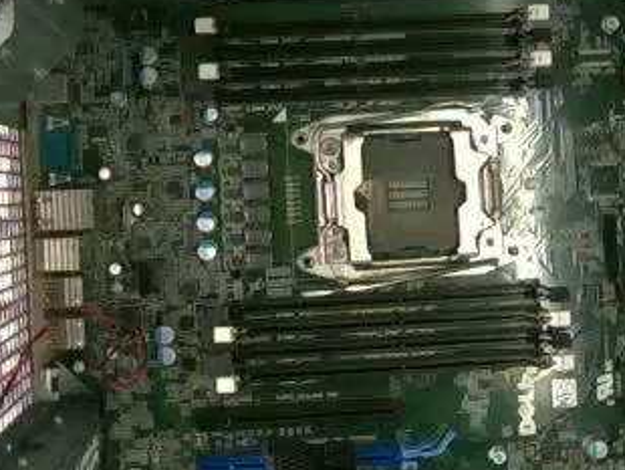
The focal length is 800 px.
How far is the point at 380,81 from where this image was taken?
14.11 inches

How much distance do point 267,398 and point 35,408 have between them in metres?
0.101

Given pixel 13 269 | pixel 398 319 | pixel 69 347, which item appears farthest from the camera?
pixel 398 319

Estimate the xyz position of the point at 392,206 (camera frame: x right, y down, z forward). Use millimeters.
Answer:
(36, -13, 361)

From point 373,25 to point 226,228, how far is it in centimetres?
11.4

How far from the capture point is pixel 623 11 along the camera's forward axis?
367 mm

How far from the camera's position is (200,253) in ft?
1.151

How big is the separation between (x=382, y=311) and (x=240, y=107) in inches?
4.40

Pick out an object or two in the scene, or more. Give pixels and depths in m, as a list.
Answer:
- CPU socket (408, 198): 0.361 m

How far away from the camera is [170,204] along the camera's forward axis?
356 millimetres

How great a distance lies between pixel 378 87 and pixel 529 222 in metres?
0.093

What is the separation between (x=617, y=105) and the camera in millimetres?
369

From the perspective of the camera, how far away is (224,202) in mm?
357

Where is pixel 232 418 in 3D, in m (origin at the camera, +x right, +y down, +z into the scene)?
(-0.036, 0.082, 0.362)

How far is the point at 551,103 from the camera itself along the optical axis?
366 mm

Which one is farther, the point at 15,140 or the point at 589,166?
the point at 589,166

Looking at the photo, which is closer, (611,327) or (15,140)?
(15,140)

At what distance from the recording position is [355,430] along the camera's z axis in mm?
366
